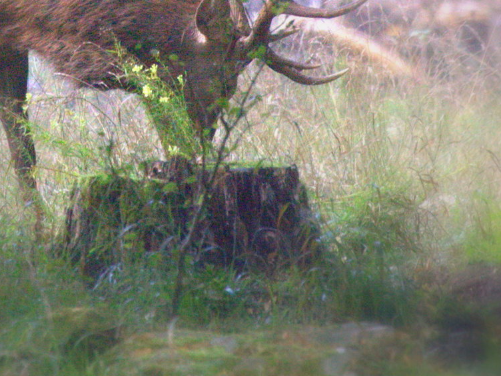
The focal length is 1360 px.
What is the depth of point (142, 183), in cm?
388.8
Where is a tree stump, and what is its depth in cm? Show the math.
Position in the image: (177, 217)
Edges: (65, 217), (314, 217)
Span in the image = 314 - 65 = 249 px
Physical span ≈ 71.2 cm
Depth = focal length × physical span / span in the image = 1360 × 71.2 / 249 = 388.9 cm
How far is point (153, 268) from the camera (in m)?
3.738
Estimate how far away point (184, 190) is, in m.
3.926
